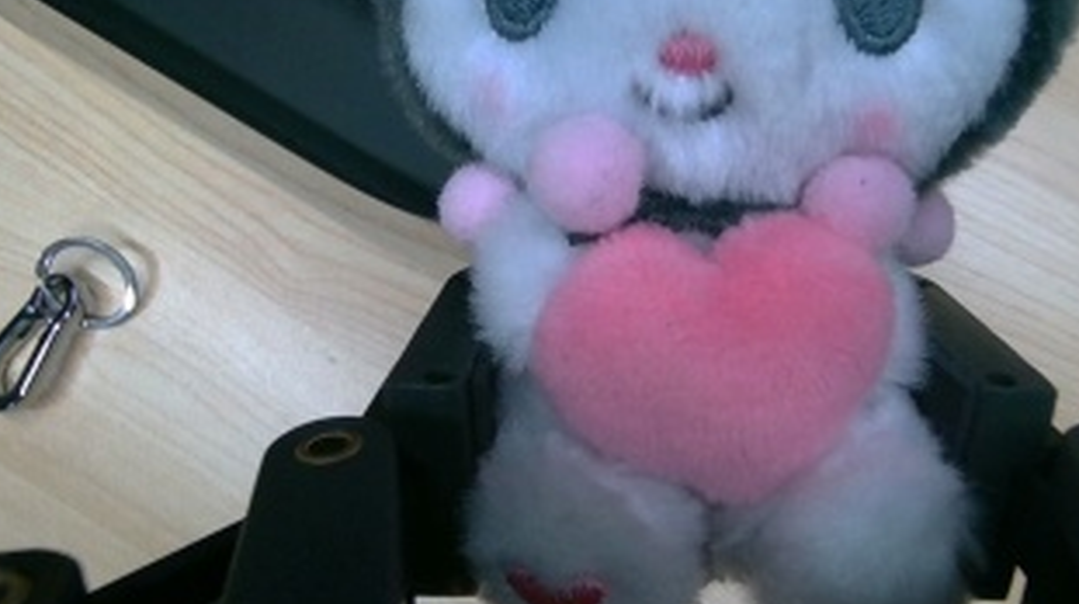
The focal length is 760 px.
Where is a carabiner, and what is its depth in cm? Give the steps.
Pixel: (43, 324)
Endpoints: (8, 327), (54, 364)
Apparent size = sqrt((54 - 8)^2 + (364 - 327)^2) = 59 px
True size ≈ 1.8 cm
Depth = focal length * true size / apparent size = 760 * 1.8 / 59 = 23.2 cm
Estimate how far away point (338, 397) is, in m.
0.242
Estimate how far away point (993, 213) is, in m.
0.240
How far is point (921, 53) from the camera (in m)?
0.066
